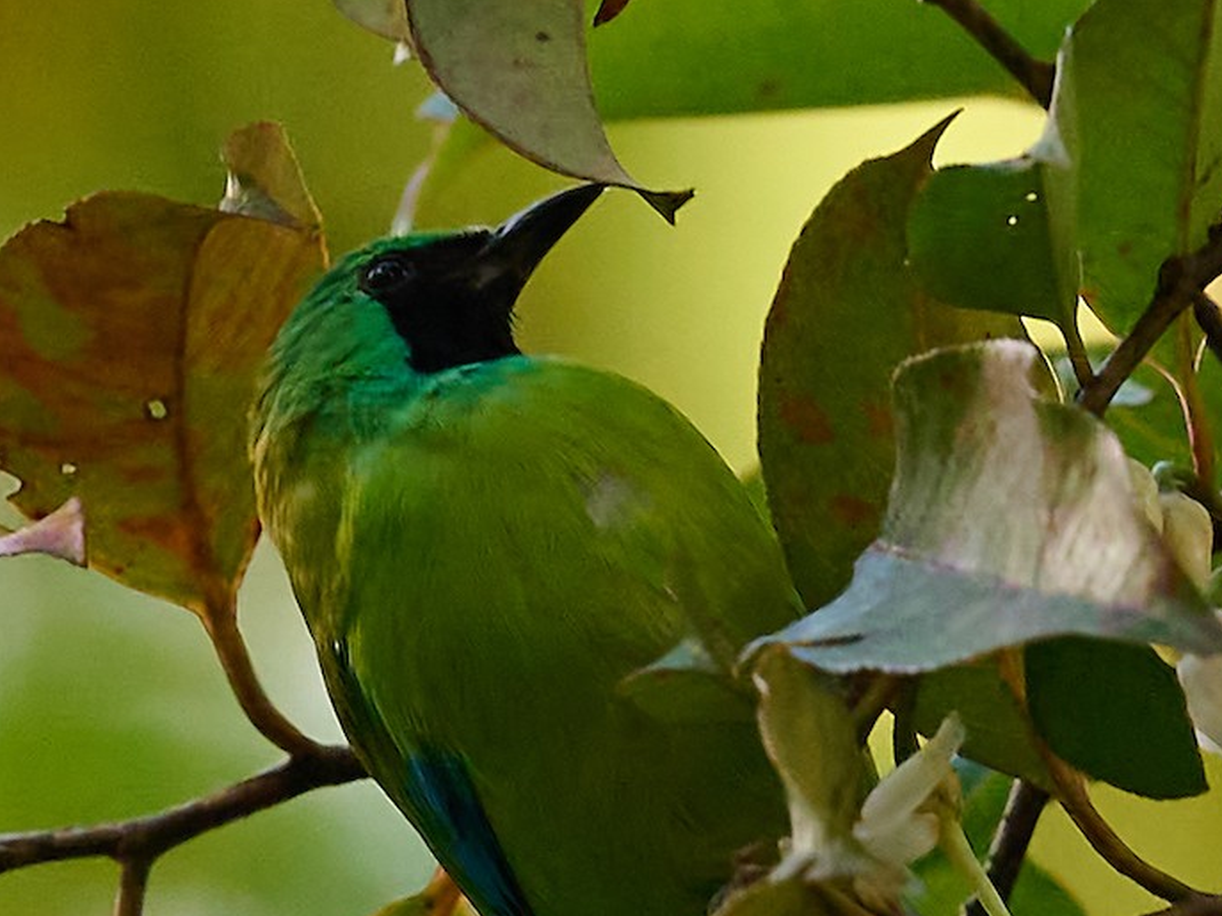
1. Along the viewing direction, how far away is the leaf with insect holes at (143, 370)?
53.1 cm.
2. Give me the depth of the green leafbird at (639, 795).
59.0 cm.
